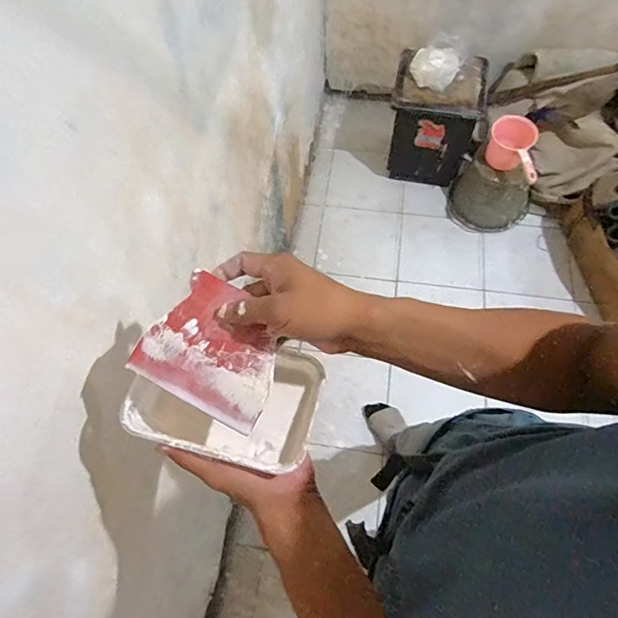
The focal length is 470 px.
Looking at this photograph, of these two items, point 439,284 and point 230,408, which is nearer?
point 230,408

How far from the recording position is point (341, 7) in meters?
1.597

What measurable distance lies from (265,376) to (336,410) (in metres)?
1.022

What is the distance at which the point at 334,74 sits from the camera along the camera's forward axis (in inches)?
70.51

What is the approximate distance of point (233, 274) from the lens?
422 mm

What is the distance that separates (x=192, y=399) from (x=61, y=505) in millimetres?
185

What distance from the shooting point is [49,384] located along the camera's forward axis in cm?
40.6

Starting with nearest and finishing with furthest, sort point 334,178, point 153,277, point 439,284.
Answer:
point 153,277
point 439,284
point 334,178

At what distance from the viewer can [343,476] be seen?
4.252ft

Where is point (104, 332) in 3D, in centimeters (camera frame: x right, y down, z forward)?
(-21.3, 2.4, 48.6)

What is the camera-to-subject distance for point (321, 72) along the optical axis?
5.825ft

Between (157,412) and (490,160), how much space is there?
135.7 centimetres

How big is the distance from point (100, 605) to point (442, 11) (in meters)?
1.867

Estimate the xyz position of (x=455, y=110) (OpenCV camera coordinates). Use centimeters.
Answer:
(44.6, -60.4, 141.7)

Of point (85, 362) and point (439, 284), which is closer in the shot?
point (85, 362)

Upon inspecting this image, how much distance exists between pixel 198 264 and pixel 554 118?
1.323 m

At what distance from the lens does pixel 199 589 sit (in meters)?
0.971

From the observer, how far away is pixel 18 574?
0.401 meters

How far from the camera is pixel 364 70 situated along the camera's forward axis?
5.827 feet

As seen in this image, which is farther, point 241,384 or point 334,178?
point 334,178

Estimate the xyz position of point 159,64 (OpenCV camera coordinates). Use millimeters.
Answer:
(-174, -285, 541)

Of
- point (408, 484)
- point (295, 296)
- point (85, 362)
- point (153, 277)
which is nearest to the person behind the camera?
point (295, 296)

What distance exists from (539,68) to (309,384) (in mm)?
1704
